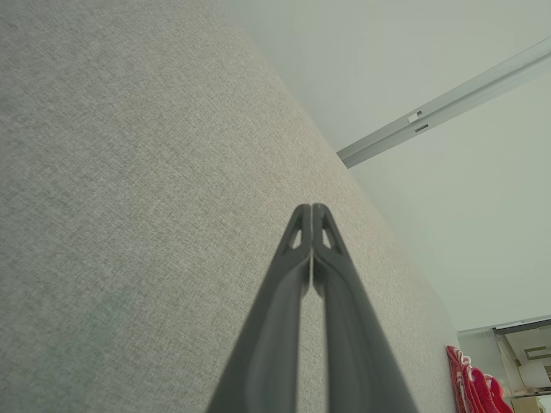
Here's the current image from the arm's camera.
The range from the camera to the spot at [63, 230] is 0.137 m.
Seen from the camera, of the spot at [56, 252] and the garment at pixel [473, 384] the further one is the garment at pixel [473, 384].
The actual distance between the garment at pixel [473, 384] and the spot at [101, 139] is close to 0.571 m.
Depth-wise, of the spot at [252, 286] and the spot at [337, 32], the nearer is the spot at [252, 286].
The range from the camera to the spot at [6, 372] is 0.110 m.
